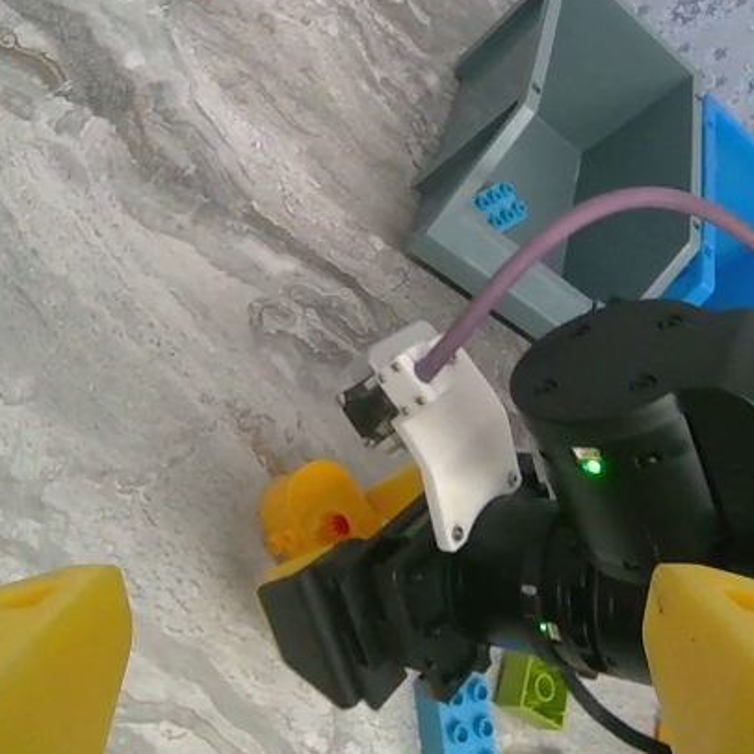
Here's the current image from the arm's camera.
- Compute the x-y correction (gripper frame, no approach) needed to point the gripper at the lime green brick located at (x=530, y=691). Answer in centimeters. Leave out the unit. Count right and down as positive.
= (7.7, 26.4)
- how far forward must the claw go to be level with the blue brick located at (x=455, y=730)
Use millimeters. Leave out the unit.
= 158
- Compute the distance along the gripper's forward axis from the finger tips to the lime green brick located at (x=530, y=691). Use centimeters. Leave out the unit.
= 19.4
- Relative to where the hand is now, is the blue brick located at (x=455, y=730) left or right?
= right
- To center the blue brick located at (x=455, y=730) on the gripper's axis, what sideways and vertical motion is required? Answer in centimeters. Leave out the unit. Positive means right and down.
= (3.4, 24.5)
